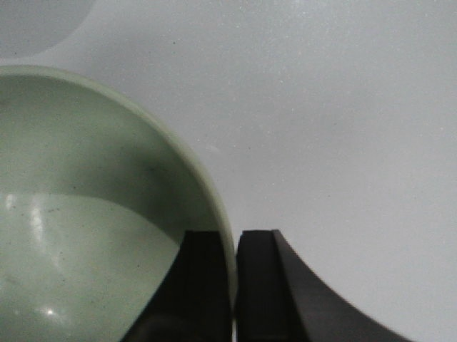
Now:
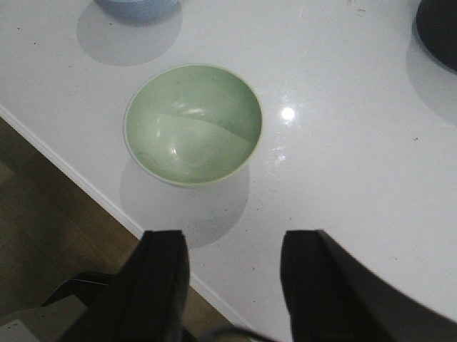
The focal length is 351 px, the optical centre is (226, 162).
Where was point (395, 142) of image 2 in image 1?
out of view
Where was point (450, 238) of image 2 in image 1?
out of view
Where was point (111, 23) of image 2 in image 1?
out of view
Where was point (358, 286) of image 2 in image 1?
on the gripper
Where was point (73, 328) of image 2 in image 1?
on the gripper
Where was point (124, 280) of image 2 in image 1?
on the gripper
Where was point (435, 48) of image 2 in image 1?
out of view
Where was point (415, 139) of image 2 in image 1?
out of view
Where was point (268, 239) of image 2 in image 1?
out of view
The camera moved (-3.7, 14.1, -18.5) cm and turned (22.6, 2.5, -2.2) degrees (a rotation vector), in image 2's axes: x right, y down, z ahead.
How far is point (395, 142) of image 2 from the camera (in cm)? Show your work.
Match in image 1: out of view, so can't triangulate
Depth by eye ≈ 39.2 cm
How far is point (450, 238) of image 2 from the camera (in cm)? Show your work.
Match in image 1: out of view, so can't triangulate
Depth by eye ≈ 34.9 cm
